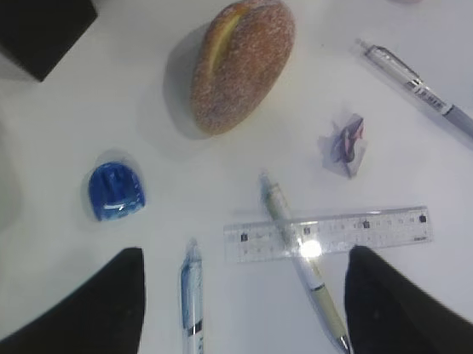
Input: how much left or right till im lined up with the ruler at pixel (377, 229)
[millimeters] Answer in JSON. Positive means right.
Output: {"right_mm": 108}
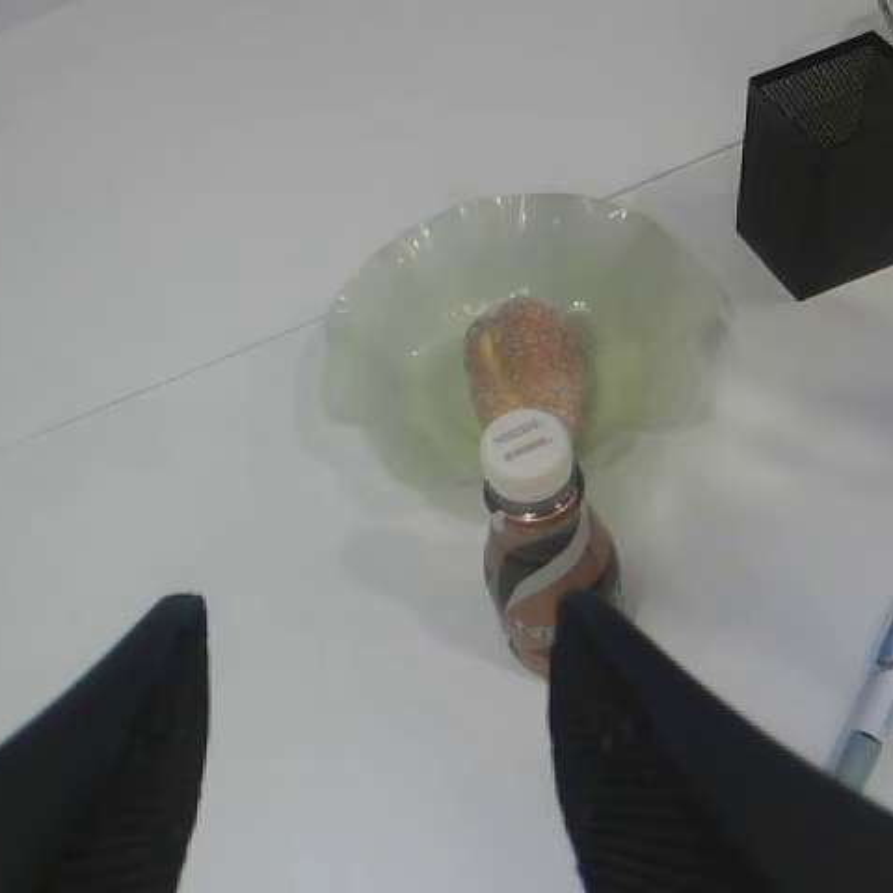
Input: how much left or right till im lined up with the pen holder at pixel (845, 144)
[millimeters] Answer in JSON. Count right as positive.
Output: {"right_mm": 228}
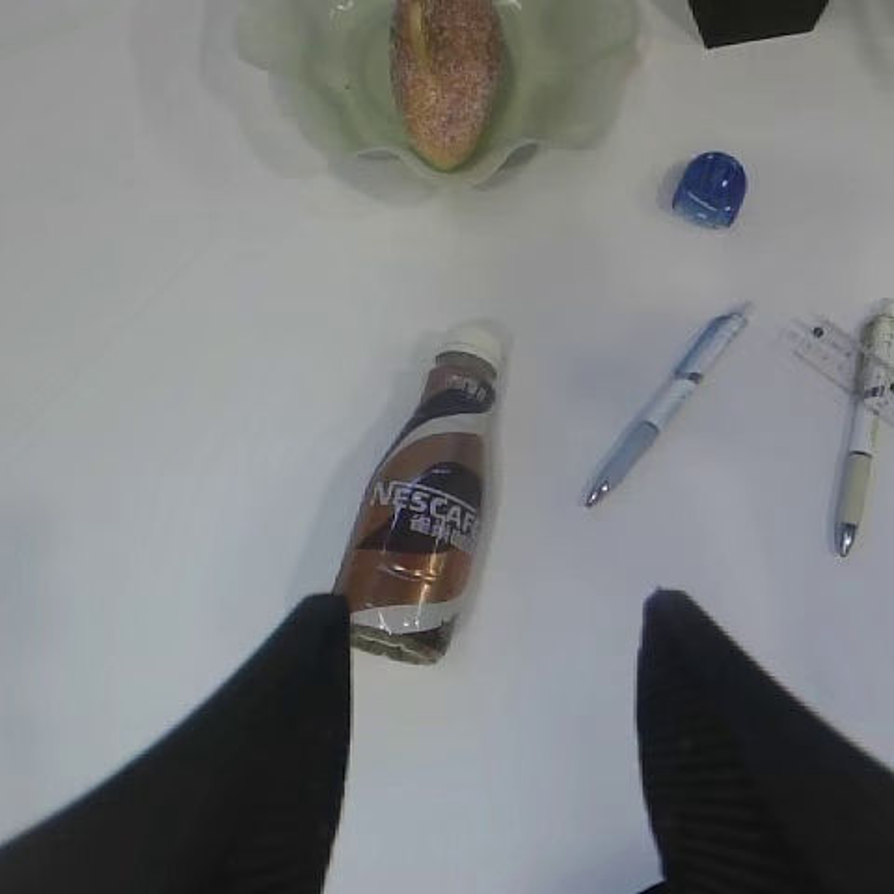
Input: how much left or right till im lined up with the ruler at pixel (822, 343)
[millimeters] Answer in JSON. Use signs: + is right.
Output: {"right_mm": 183}
